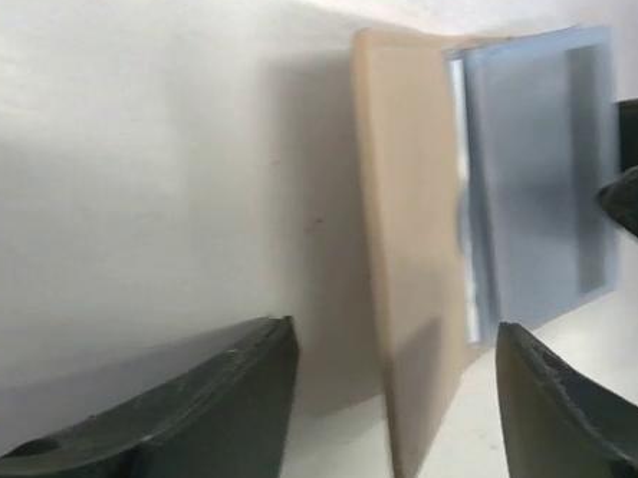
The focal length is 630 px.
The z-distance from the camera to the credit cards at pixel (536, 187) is 194 mm.
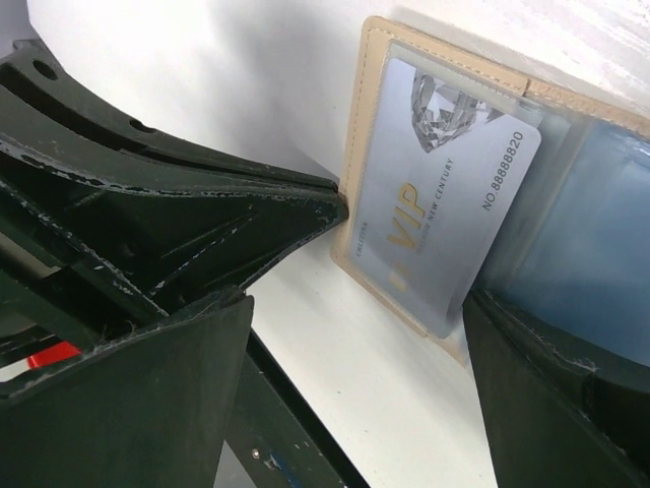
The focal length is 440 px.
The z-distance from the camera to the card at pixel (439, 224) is 143 mm.
